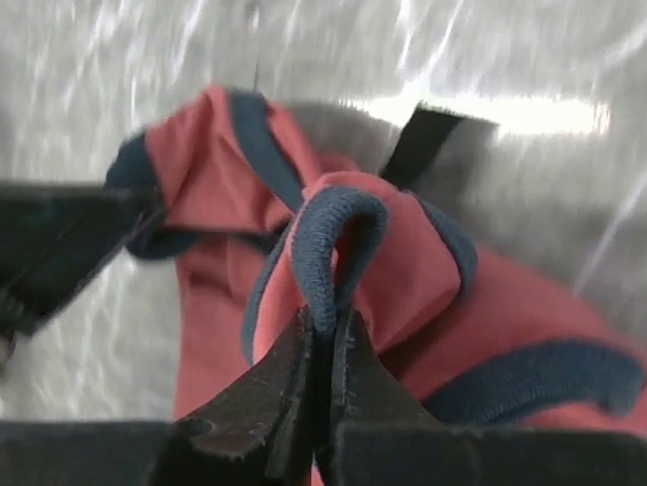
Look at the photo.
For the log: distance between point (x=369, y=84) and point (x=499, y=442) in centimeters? 25.2
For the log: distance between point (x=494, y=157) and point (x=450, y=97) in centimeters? 3.4
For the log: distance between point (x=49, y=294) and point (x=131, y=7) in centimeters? 20.4
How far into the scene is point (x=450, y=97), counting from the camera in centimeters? 24.6
